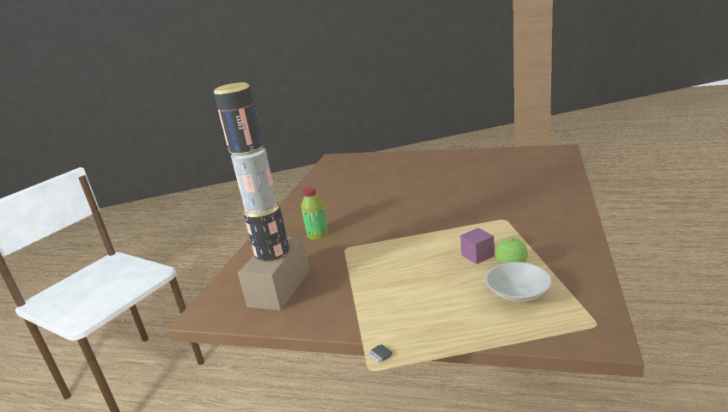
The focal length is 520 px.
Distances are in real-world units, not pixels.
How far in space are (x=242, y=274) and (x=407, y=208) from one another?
0.527 m

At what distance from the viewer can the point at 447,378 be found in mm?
1923

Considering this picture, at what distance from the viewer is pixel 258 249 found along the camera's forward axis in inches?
41.30

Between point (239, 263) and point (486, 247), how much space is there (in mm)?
581

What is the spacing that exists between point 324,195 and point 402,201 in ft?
0.831

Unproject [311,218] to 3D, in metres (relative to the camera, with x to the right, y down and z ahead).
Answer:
(-0.131, 0.031, 1.281)

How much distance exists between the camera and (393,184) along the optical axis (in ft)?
5.101

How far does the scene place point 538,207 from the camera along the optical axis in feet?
4.273

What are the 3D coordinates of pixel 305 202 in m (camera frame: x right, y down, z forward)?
(-0.145, -0.010, 1.276)

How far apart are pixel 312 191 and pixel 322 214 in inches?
2.47

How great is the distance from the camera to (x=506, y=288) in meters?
1.006

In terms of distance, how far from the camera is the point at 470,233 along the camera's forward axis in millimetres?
1124

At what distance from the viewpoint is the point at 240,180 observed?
38.82 inches

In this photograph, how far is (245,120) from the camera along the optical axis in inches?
37.08

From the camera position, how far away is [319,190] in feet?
5.215

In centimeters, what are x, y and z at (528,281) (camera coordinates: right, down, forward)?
(32.2, 14.9, 101.4)

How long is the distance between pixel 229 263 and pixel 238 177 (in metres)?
0.339

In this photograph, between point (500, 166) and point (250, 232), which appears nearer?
point (250, 232)

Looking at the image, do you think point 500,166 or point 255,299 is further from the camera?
point 500,166

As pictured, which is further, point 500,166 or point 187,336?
point 500,166

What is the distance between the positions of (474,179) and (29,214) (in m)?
1.603
